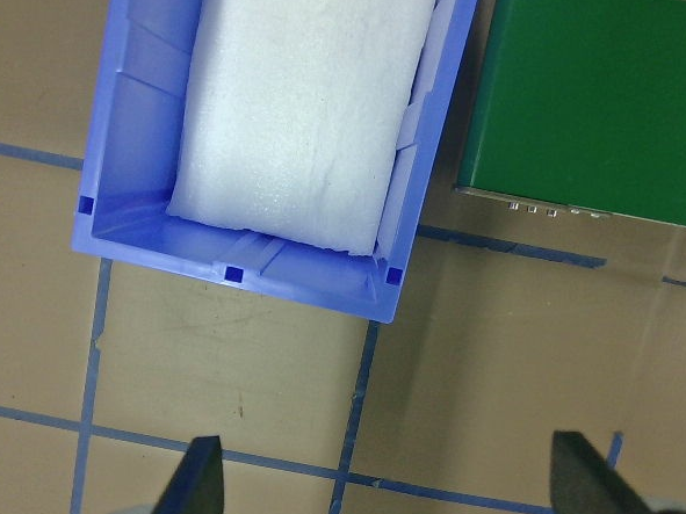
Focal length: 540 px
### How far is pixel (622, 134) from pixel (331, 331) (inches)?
10.7 in.

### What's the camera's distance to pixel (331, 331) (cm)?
47.4 cm.

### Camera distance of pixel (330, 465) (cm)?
49.7 cm.

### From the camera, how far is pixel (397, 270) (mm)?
324 mm.

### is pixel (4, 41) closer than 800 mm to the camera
Yes.

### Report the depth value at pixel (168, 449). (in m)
0.496 m.

